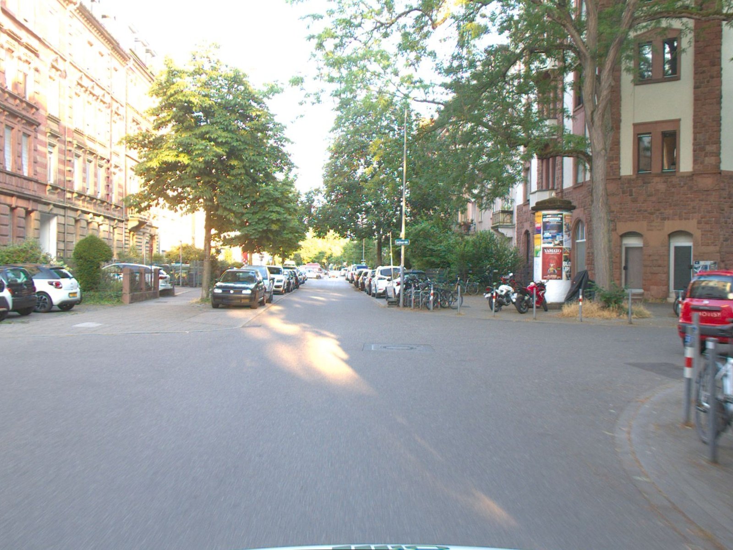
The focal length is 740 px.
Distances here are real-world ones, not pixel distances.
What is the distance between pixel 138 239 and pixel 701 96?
40718 millimetres

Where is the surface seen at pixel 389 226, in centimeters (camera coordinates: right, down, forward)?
(173, -350, 5555)

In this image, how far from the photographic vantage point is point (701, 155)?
31.5 meters

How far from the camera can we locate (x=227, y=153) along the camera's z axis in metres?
28.2

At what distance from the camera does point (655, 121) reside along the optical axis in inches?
1282

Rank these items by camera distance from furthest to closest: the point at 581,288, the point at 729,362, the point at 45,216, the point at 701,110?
the point at 45,216, the point at 701,110, the point at 581,288, the point at 729,362

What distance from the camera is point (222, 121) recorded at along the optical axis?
29.2 meters

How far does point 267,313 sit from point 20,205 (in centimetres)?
1706

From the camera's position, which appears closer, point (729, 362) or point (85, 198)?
point (729, 362)

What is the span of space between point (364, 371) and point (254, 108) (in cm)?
2102

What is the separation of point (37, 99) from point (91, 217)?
31.0ft

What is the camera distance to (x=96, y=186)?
45919 mm

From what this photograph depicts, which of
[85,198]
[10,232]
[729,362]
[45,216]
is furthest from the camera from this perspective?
[85,198]

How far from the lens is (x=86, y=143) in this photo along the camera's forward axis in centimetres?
4393

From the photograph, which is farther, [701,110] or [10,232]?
[10,232]

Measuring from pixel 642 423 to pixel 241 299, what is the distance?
70.5ft

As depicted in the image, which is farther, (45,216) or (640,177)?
(45,216)

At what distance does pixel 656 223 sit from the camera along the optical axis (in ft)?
107

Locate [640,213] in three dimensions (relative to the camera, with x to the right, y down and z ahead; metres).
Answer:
(12.06, -2.56, 32.87)

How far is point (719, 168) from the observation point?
31.1 meters

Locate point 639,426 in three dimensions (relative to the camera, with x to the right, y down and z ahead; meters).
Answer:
(2.74, 1.45, 7.50)

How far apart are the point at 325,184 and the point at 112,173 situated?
17.0 meters

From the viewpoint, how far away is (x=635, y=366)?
11819 mm
